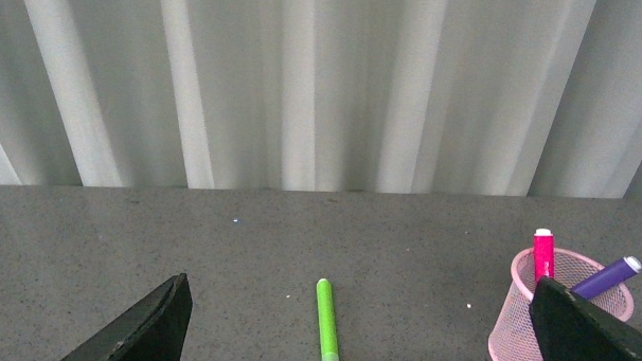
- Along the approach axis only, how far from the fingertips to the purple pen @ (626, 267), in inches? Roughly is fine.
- around 7 in
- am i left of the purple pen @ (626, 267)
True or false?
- true
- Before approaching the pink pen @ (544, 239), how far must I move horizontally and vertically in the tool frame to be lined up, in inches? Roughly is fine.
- 6 in to the right, then 5 in down
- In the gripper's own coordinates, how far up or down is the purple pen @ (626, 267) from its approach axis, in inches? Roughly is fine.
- 5 in down
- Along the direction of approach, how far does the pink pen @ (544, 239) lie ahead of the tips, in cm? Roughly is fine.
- around 19 cm
